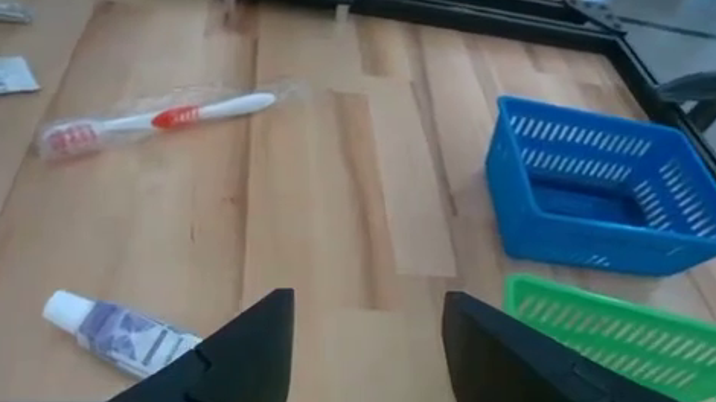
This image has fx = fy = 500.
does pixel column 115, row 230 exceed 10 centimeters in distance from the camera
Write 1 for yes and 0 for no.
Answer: 1
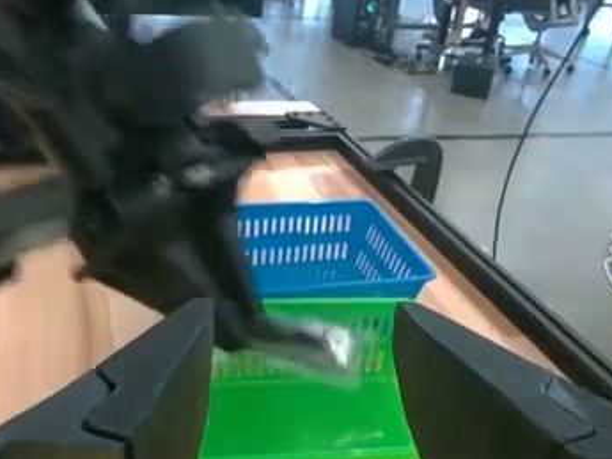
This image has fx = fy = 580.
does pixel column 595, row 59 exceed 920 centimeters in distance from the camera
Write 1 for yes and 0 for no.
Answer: 0
